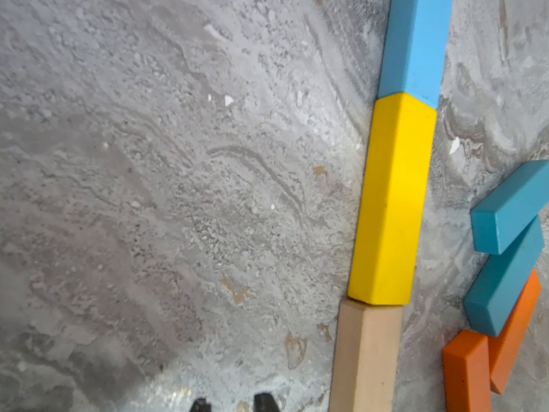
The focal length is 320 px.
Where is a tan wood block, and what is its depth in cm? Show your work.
Pixel: (364, 399)
Endpoints: (329, 399), (392, 407)
Apparent size = √((392 − 329)² + (407 − 399)²) = 64 px
Real size ≈ 3.1 cm
Depth = focal length × real size ÷ apparent size = 320 × 3.1 ÷ 64 = 15.5 cm
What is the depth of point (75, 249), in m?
0.092
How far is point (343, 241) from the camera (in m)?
0.148
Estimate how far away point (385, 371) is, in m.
0.148
